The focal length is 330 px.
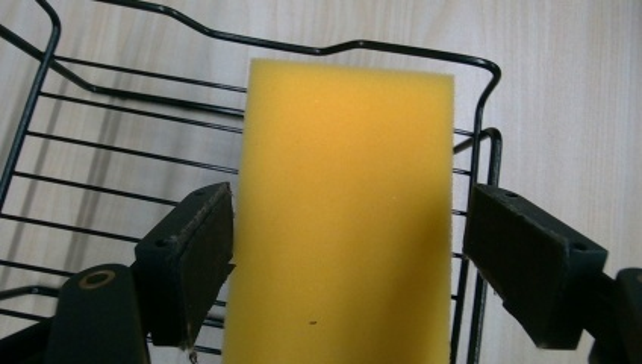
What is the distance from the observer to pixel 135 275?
0.064 meters

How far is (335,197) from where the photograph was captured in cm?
10.9

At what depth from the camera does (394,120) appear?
11.2 centimetres

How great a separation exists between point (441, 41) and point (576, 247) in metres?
0.151

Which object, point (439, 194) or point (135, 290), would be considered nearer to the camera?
point (135, 290)

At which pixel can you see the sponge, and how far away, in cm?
[344, 213], 10.9 cm

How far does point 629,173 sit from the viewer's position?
7.06 inches

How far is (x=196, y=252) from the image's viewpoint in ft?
0.233

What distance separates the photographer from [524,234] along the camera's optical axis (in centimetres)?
7.5

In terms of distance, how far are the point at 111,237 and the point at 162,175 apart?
0.126 feet

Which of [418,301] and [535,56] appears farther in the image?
[535,56]

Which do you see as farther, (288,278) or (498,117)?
(498,117)

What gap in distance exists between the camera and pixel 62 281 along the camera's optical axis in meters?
0.158

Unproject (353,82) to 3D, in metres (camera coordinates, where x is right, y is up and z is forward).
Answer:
(0.011, 0.034, 0.114)

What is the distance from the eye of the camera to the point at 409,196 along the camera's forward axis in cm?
11.0

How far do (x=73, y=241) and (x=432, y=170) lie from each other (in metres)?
0.170

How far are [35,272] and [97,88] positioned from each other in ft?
0.315

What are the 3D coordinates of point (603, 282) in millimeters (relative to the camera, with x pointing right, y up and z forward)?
(56, -20, 65)
